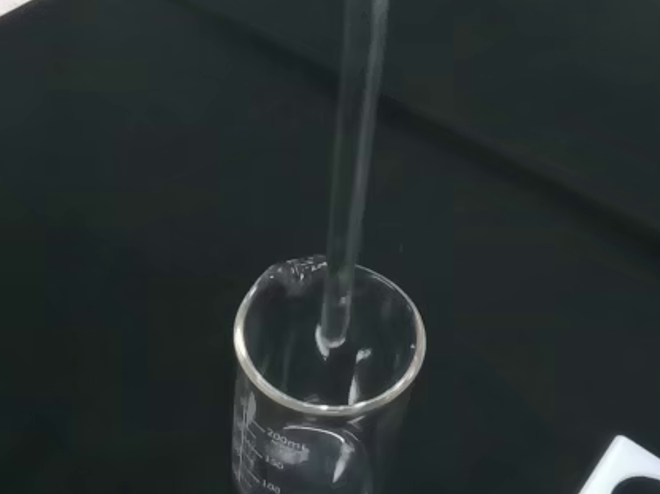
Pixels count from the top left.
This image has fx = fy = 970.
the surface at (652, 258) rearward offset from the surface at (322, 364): 14.2 cm.
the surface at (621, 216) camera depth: 54.8 cm.
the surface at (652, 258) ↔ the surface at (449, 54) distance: 20.2 cm.
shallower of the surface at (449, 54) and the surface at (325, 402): The surface at (325, 402).
